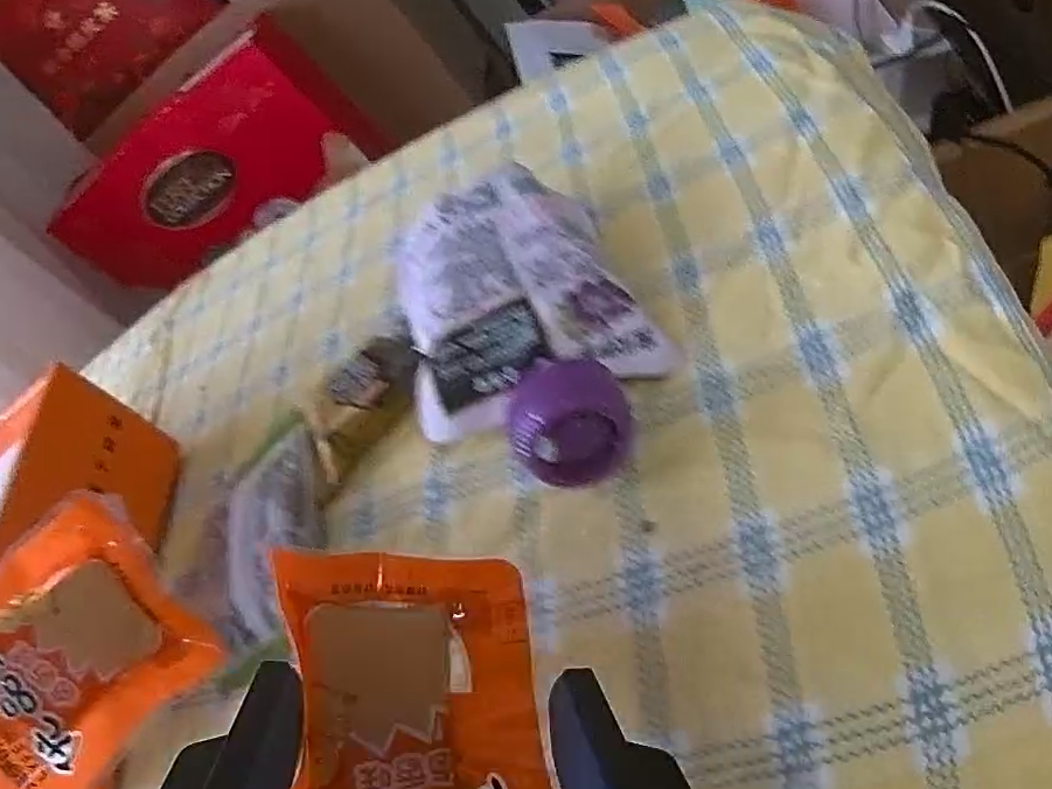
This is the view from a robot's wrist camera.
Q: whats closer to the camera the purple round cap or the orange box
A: purple round cap
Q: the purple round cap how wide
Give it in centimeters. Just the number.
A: 3
